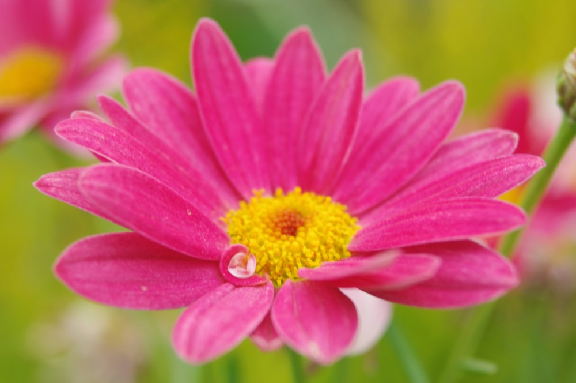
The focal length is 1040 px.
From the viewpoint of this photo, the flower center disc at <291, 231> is 12 cm away.
